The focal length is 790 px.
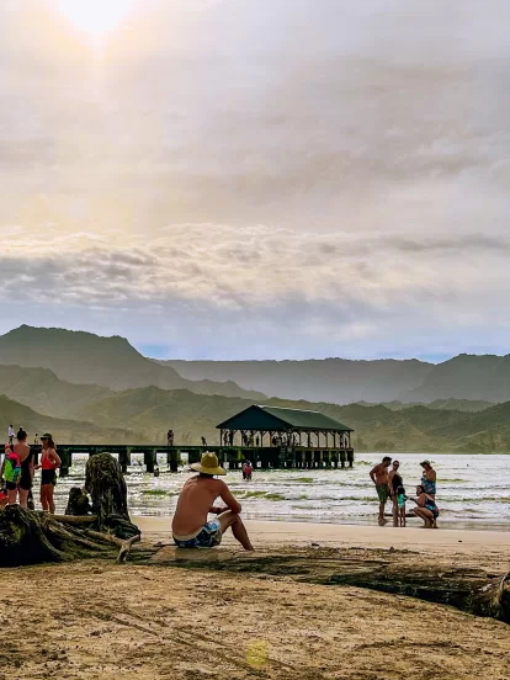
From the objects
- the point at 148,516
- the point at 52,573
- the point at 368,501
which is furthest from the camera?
the point at 368,501

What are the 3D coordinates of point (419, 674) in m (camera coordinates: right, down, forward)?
(1.11, 2.29, 5.61)

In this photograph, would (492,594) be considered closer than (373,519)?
Yes

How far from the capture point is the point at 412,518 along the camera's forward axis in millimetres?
22673

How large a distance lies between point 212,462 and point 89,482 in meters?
2.93

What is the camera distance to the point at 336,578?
8.96 metres

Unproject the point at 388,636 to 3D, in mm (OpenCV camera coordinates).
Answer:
(1066, 2417, 6631)

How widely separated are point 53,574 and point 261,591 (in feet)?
8.86

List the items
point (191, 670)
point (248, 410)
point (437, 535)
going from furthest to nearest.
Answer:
point (248, 410)
point (437, 535)
point (191, 670)

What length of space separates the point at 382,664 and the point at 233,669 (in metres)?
1.08

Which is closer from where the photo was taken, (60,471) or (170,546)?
(170,546)

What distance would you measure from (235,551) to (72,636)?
4375 millimetres

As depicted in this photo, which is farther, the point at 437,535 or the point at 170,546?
the point at 437,535

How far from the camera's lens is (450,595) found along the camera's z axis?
8051mm

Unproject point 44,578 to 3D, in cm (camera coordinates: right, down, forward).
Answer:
(-248, 282, 915)

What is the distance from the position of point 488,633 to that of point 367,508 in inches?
774

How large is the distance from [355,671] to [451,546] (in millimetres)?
9417

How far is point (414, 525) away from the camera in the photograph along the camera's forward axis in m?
20.4

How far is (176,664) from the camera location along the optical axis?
222 inches

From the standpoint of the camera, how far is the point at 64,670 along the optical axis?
17.7ft

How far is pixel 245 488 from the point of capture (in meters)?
36.9

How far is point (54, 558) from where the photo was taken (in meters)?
10.5

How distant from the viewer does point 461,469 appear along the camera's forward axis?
67.9m
